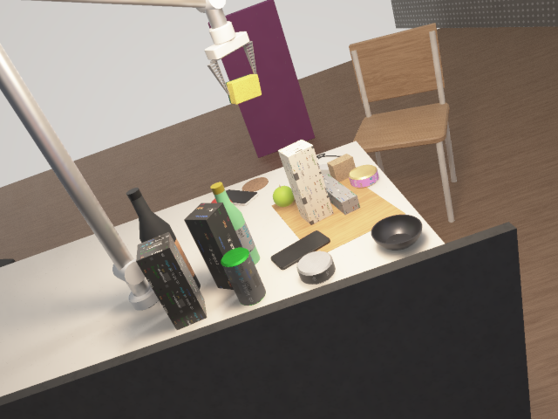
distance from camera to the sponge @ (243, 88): 128.5 cm
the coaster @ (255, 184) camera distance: 155.9 cm
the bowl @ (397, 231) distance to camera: 106.8 cm
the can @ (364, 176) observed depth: 129.0 cm
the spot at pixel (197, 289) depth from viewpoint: 105.7 cm
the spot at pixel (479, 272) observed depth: 68.7 cm
